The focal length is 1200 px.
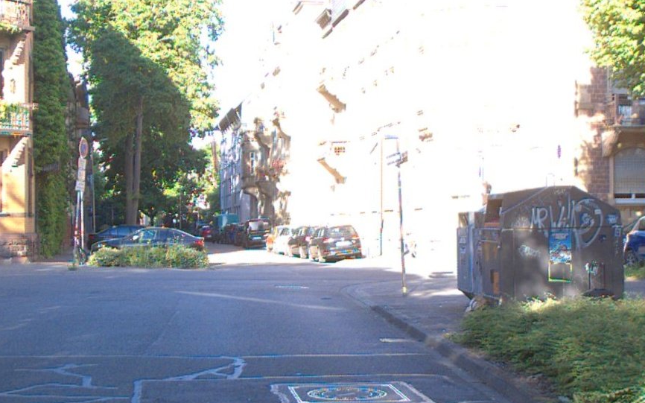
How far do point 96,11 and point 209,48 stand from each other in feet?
21.9

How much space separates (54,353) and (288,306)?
752 centimetres

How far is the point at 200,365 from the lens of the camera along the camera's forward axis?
42.6 ft

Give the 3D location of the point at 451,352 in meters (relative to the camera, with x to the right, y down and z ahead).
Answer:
(1.50, 1.67, 13.97)

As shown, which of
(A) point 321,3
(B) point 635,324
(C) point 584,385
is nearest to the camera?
(C) point 584,385

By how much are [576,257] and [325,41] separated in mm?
53237

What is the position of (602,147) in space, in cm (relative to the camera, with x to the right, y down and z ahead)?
(1020, -186, 4436)

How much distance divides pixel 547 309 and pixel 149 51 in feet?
167

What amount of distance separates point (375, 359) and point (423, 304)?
700 cm

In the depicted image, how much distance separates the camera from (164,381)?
459 inches

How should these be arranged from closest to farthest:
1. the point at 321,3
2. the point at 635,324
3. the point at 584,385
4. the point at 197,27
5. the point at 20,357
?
the point at 584,385 < the point at 635,324 < the point at 20,357 < the point at 197,27 < the point at 321,3

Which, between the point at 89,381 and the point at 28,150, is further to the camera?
the point at 28,150

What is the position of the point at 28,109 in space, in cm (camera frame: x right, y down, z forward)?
(-1015, -303, 4122)

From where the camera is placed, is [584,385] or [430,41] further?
[430,41]

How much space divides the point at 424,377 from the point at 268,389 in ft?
5.61

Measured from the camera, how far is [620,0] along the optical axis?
90.2ft

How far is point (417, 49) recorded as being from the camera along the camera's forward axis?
150 feet

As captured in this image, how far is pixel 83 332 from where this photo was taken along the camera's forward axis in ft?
54.7

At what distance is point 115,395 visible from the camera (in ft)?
35.3

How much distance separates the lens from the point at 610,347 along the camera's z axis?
32.3 ft

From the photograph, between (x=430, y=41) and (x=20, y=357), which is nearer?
(x=20, y=357)

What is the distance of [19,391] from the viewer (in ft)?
35.8

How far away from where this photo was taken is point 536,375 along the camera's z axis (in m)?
11.1
